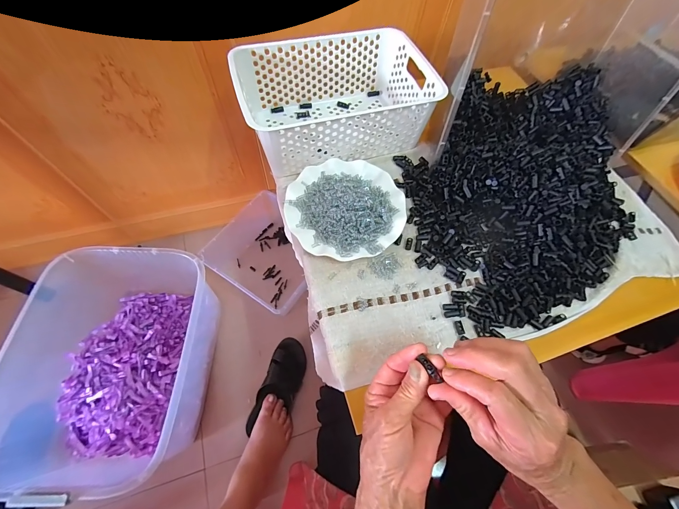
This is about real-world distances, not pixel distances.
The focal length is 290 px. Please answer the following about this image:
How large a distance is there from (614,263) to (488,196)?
8.20 inches

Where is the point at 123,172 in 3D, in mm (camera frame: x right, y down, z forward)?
(-520, -197, 701)

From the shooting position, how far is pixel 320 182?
18.63 inches

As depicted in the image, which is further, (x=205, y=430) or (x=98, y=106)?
(x=205, y=430)

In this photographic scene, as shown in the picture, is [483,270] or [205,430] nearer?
[483,270]

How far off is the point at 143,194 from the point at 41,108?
0.25 m

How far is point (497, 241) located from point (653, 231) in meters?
0.28

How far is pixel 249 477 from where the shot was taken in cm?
59.4

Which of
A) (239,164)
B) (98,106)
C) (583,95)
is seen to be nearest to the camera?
(583,95)

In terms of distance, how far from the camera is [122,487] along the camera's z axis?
49.1cm

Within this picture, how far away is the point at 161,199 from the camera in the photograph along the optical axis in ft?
2.63

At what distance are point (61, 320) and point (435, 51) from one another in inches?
50.18

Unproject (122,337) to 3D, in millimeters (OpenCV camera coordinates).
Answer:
(-553, 212, 742)

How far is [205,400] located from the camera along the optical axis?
0.75 meters

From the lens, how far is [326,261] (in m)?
0.43

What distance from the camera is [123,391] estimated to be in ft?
2.22

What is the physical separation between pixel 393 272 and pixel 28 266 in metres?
0.97

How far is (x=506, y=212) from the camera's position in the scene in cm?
45.7

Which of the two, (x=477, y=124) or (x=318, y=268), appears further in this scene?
(x=477, y=124)

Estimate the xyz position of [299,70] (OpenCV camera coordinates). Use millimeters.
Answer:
(-73, -332, 525)

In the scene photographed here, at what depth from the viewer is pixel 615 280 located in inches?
16.82

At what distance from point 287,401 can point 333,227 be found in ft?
1.78

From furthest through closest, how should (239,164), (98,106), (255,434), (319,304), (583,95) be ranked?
(239,164), (255,434), (98,106), (583,95), (319,304)
